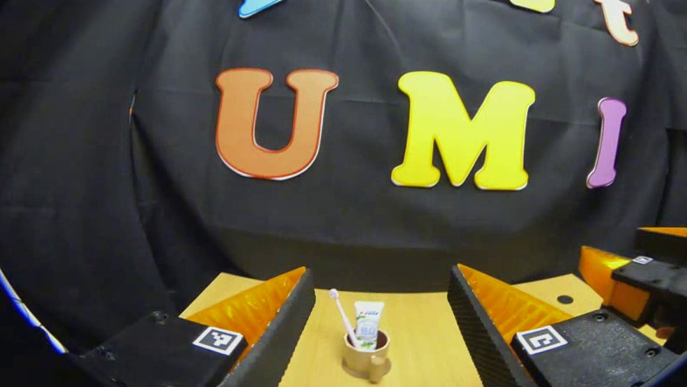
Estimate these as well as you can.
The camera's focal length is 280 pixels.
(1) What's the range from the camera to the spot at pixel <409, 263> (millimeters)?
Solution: The spot at pixel <409, 263> sits about 679 mm away.
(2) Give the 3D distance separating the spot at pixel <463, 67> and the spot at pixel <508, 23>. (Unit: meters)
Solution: The distance is about 0.226 m.
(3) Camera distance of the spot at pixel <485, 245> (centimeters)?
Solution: The depth is 65.2 cm.
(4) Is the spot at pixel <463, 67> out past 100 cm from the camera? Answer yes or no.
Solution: no
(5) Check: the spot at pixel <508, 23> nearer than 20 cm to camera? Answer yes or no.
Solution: no
